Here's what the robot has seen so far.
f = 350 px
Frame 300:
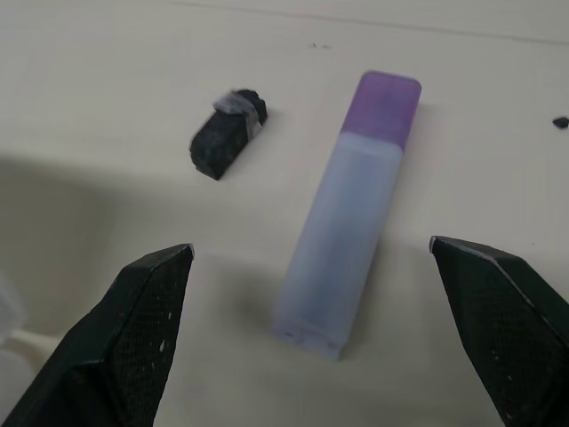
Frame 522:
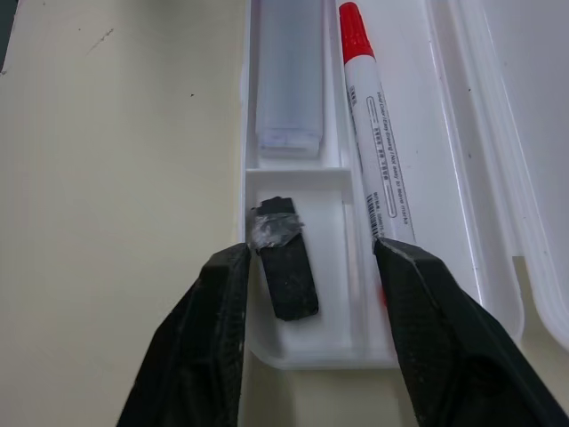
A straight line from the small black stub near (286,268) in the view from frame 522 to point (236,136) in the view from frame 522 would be 6.2 cm long.
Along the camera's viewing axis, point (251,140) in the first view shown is 16.1 cm out.
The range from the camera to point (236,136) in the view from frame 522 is 14.5 cm.
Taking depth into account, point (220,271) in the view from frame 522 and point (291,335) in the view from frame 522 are 5.0 cm apart.
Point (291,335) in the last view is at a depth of 11.9 cm.
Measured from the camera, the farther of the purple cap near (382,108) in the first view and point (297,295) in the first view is the purple cap near (382,108) in the first view.
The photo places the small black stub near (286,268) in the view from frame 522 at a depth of 11.4 cm.
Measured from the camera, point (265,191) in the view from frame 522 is 13.6 cm away.
